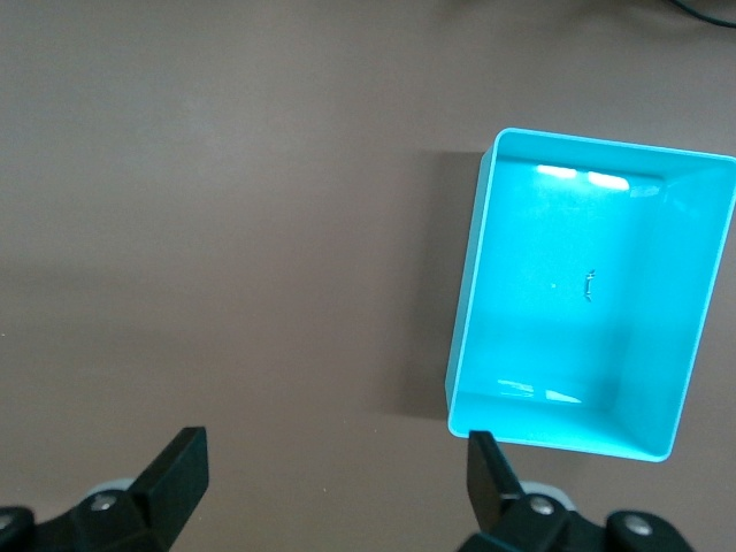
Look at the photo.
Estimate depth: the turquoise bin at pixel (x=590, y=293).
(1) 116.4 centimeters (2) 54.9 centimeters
(2)
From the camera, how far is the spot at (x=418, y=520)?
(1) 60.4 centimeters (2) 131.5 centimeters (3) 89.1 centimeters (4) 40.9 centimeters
(1)
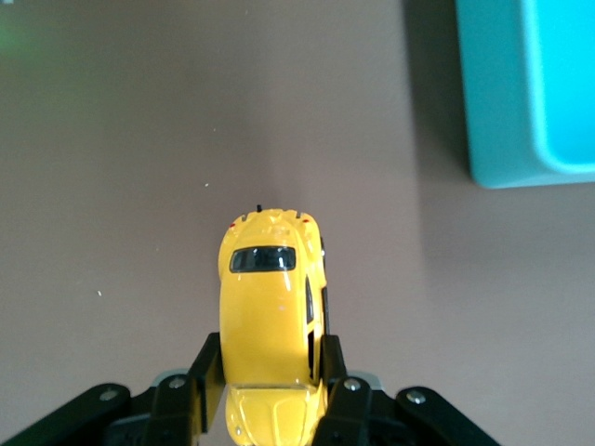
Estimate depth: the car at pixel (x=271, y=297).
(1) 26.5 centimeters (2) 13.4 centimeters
(2)
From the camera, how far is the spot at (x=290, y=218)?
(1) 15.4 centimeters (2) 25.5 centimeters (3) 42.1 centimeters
(1)
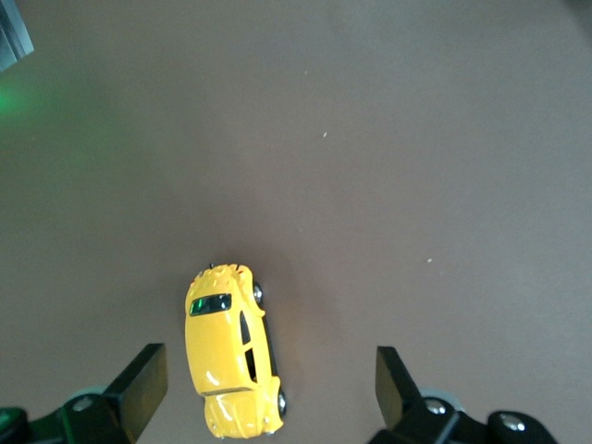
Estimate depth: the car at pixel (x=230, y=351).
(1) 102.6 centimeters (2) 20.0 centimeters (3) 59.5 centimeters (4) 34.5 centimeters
(2)
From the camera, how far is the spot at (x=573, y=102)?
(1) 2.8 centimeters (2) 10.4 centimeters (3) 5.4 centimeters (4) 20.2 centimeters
(4)
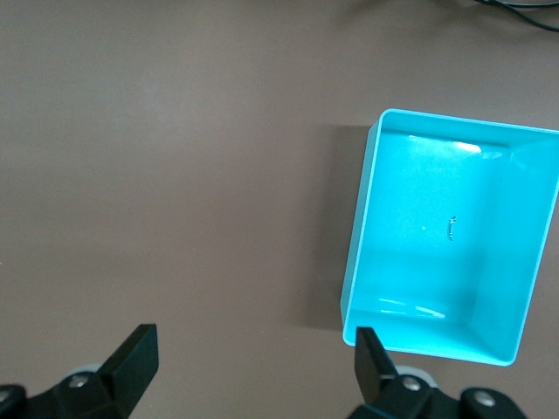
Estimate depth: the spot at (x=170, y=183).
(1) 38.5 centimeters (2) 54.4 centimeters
(2)
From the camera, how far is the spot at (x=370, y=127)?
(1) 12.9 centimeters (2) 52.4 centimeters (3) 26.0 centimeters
(2)
